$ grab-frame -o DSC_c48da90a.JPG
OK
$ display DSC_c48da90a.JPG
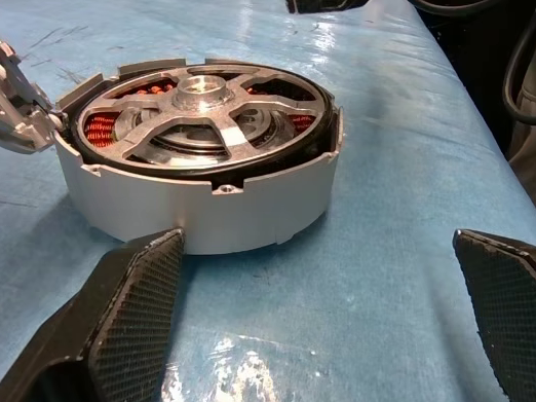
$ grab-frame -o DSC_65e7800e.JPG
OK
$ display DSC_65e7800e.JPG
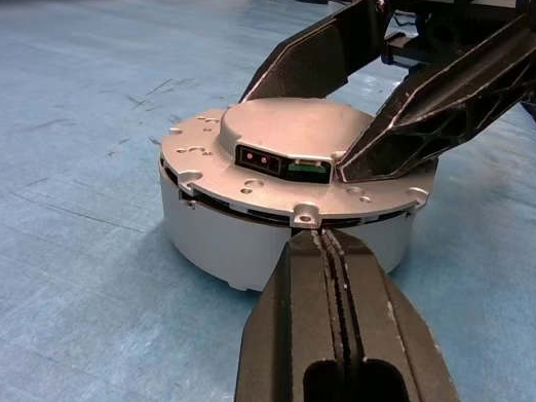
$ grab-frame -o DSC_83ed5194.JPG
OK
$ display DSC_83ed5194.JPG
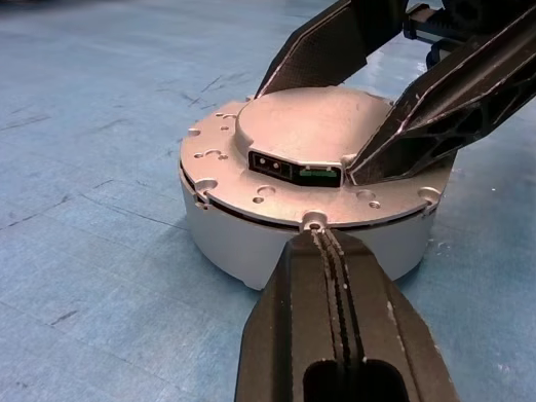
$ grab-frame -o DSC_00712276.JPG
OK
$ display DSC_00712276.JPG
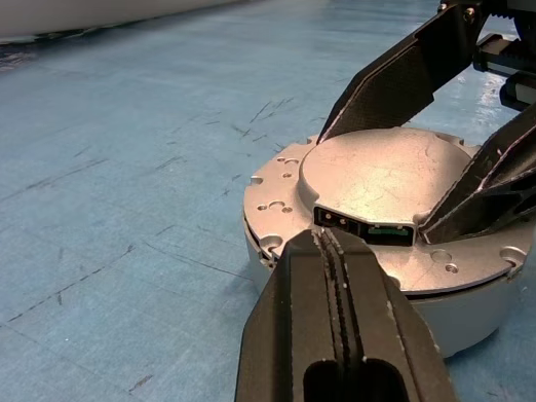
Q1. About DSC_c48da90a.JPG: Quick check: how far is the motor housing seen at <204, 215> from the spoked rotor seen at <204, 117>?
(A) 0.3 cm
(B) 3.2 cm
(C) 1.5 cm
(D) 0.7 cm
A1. B

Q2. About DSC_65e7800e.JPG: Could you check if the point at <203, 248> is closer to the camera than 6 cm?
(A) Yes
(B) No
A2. B

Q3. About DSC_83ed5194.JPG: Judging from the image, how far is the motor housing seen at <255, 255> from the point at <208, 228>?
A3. 1.7 cm

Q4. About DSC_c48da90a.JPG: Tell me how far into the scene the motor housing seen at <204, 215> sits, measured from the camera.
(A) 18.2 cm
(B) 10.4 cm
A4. B

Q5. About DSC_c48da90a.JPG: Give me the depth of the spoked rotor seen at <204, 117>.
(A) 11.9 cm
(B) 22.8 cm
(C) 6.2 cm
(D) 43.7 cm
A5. A

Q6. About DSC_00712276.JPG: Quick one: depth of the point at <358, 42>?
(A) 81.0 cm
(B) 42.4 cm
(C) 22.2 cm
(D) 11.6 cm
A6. B

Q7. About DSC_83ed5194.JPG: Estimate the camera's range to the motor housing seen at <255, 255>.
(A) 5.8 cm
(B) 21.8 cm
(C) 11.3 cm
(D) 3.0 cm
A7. C

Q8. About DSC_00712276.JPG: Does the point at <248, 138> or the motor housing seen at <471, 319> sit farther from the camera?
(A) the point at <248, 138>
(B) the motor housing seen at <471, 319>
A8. A

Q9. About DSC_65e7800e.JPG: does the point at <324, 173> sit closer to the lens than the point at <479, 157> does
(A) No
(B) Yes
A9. B

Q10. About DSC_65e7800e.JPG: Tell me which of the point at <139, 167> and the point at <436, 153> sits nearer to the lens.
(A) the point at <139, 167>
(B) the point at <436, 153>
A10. B

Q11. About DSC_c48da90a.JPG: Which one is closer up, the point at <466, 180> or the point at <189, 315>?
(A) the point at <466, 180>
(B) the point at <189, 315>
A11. B

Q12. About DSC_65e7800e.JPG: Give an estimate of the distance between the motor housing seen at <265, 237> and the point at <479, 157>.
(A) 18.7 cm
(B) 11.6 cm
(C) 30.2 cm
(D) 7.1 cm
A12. A

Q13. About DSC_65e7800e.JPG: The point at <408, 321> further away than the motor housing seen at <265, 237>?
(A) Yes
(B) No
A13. B

